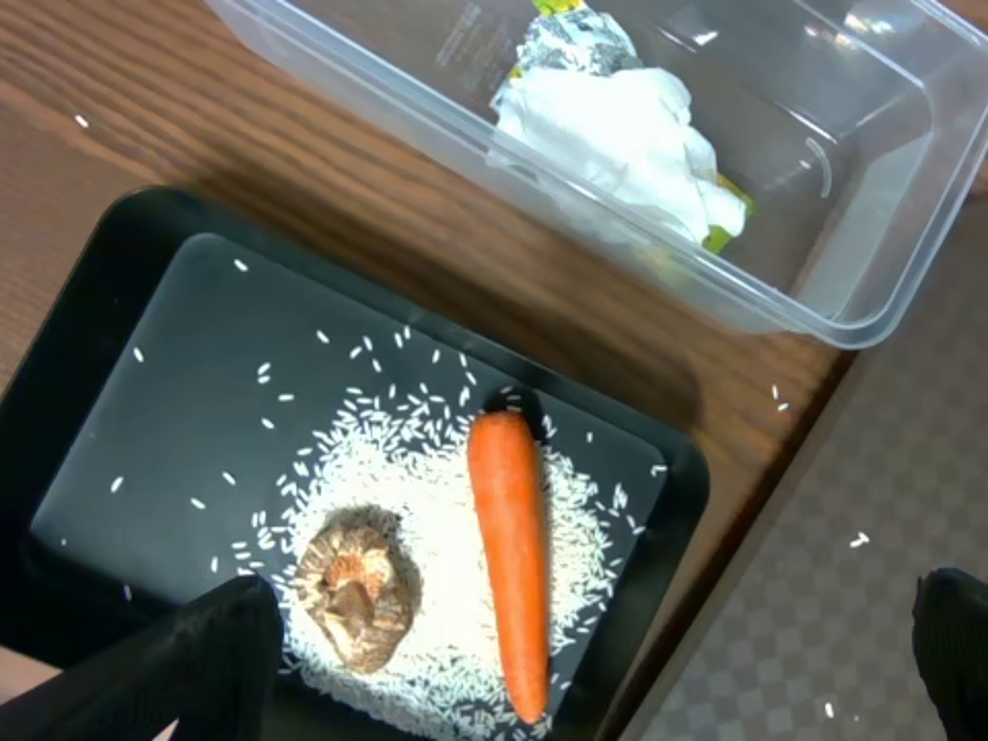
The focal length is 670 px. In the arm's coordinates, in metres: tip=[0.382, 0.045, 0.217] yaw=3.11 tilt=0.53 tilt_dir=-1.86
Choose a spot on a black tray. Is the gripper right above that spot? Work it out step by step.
Black tray: pixel (106, 414)
Spot straight below the gripper: (527, 473)
Error right in the image ≈ -0.187 m
Error up in the image ≈ 0.022 m
Image right, in the arm's axes = (cos(yaw), sin(yaw)) = (cos(3.11), sin(3.11)) = (-1.000, 0.032)
Image up, in the arm's axes = (-sin(yaw), cos(yaw)) = (-0.032, -1.000)
Move = error right × image right + error up × image up = -0.187 × (-1.000, 0.032) + 0.022 × (-0.032, -1.000) = (0.186, -0.028) m
New position = tip + move = (0.382, 0.045) + (0.186, -0.028) = (0.568, 0.017) m
Length of the move = √(0.186² + (-0.028)²) = 0.188 m
Lined up (within 0.02 m)? 0.188 ≥ 0.02, so no
